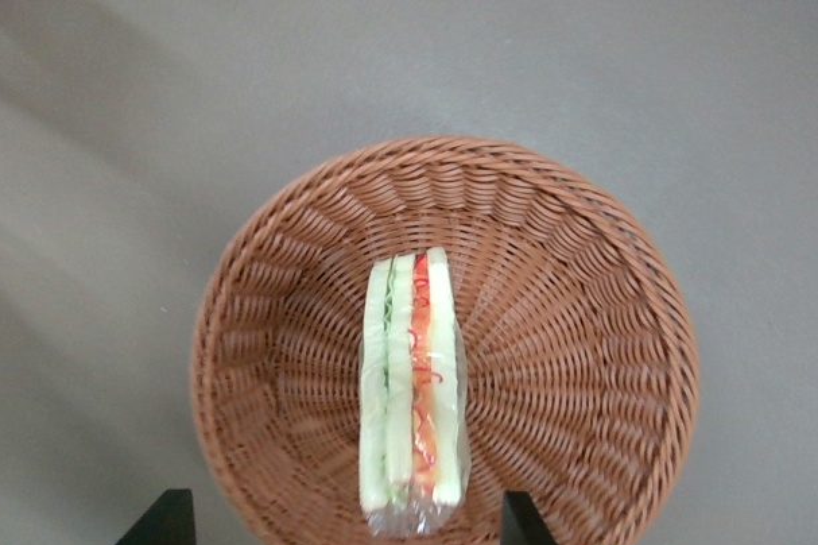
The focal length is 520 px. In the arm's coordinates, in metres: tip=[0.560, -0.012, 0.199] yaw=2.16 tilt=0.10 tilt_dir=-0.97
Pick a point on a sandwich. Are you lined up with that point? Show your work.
Sandwich: pixel (414, 391)
Going straight down, the gripper lands at: (384, 404)
Error right in the image ≈ 0.015 m
Error up in the image ≈ 0.006 m
Image right, in the arm's axes = (cos(yaw), sin(yaw)) = (cos(2.16), sin(2.16)) = (-0.556, 0.831)
Image up, in the arm's axes = (-sin(yaw), cos(yaw)) = (-0.831, -0.556)
Move = error right × image right + error up × image up = 0.015 × (-0.556, 0.831) + 0.006 × (-0.831, -0.556) = (-0.013, 0.009) m
Goal = tip + move = (0.560, -0.012) + (-0.013, 0.009) = (0.547, -0.003) m
Distance to move = √((-0.013)² + 0.009²) = 0.016 m
Lined up (within 0.02 m)? 0.016 < 0.02, so yes
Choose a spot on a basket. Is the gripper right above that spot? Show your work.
Basket: pixel (603, 337)
Going straight down, the gripper lands at: (384, 404)
Error right in the image ≈ 0.130 m
Error up in the image ≈ 0.019 m
Image right, in the arm's axes = (cos(yaw), sin(yaw)) = (cos(2.16), sin(2.16)) = (-0.556, 0.831)
Image up, in the arm's axes = (-sin(yaw), cos(yaw)) = (-0.831, -0.556)
Move = error right × image right + error up × image up = 0.130 × (-0.556, 0.831) + 0.019 × (-0.831, -0.556) = (-0.088, 0.097) m
Goal = tip + move = (0.560, -0.012) + (-0.088, 0.097) = (0.472, 0.085) m
Distance to move = √((-0.088)² + 0.097²) = 0.131 m
Lined up (within 0.02 m)? 0.131 ≥ 0.02, so no
